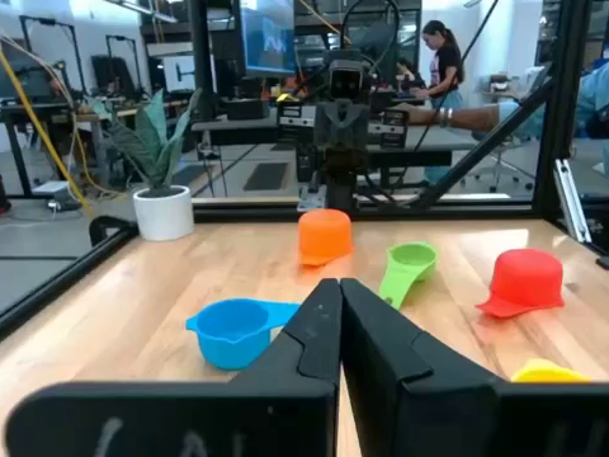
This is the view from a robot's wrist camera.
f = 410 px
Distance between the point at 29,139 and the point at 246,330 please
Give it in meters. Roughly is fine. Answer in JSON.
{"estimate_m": 5.1}
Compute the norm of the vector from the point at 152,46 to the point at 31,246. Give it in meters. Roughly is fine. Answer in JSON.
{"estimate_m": 3.0}
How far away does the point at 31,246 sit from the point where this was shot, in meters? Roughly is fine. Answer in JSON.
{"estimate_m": 3.2}
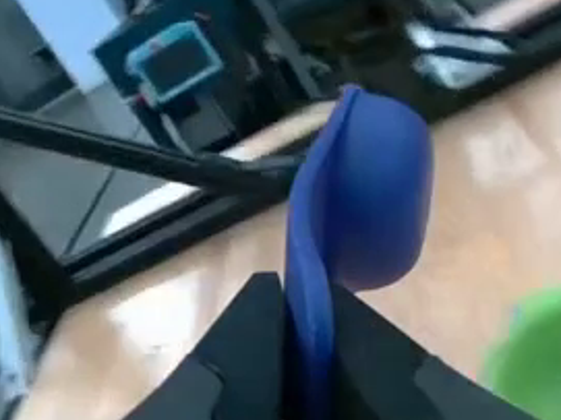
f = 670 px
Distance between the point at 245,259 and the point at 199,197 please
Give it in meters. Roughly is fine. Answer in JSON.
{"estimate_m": 0.1}
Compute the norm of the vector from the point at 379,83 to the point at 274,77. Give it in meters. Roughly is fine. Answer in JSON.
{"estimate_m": 2.1}
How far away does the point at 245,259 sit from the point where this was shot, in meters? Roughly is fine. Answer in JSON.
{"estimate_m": 0.5}
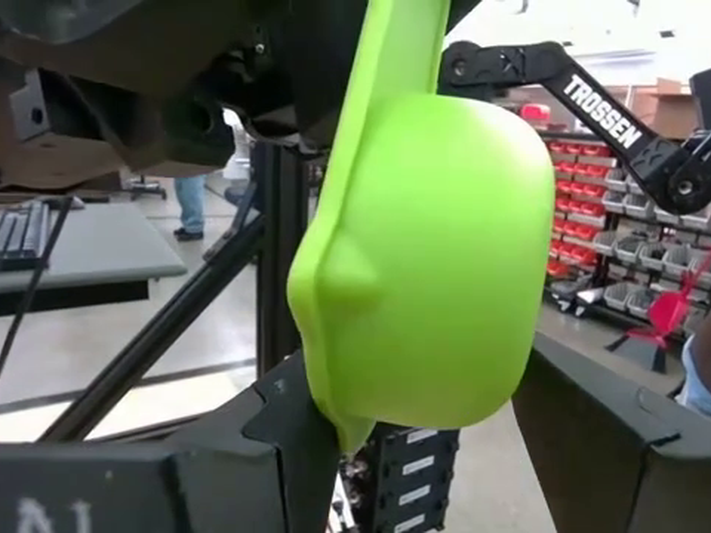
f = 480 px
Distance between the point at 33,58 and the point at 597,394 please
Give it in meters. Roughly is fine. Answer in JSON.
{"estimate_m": 0.1}
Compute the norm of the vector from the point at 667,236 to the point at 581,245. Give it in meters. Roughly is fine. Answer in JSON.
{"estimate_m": 0.7}
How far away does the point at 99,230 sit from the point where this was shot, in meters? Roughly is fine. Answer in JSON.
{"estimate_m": 1.0}
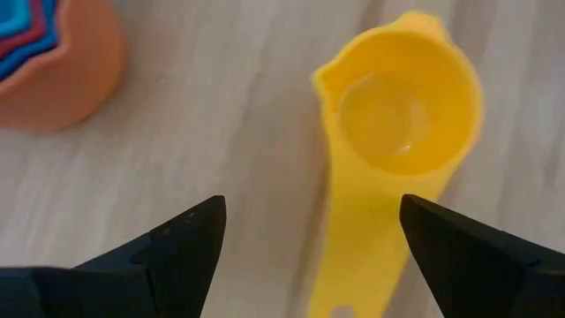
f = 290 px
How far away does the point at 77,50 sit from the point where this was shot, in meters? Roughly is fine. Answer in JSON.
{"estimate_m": 0.1}
